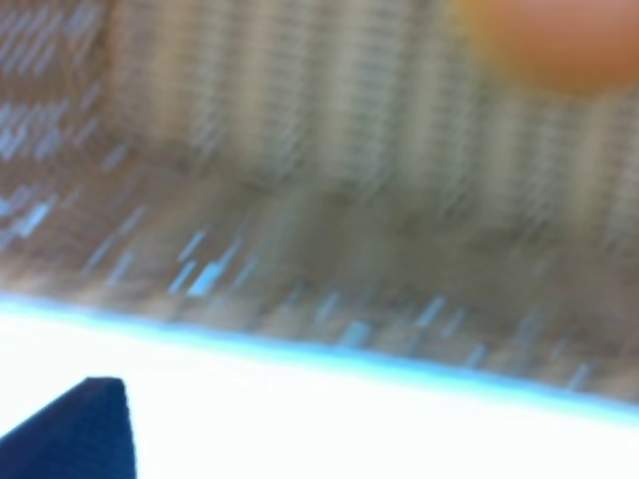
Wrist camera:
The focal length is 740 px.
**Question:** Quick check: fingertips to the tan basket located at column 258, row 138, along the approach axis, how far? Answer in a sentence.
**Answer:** The gripper's remaining advance to be level with the tan basket located at column 258, row 138 is 125 mm.

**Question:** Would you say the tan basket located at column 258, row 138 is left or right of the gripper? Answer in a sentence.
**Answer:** Horizontally, the tan basket located at column 258, row 138 is offset from the gripper to the left.

